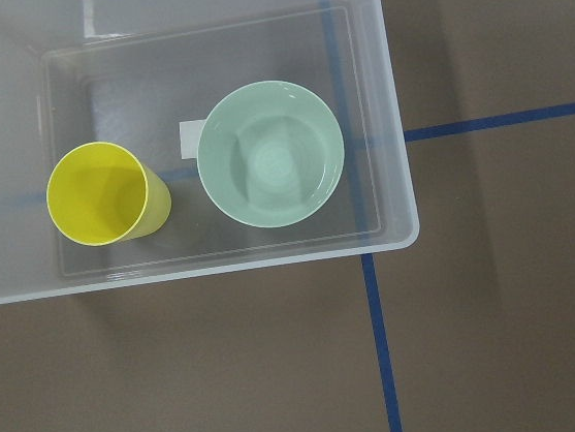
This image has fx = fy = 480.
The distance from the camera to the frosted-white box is 344 millimeters.
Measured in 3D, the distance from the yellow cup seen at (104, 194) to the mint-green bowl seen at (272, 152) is 151 millimeters.
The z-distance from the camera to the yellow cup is 420 millimeters.
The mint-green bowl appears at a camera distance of 431 millimeters.
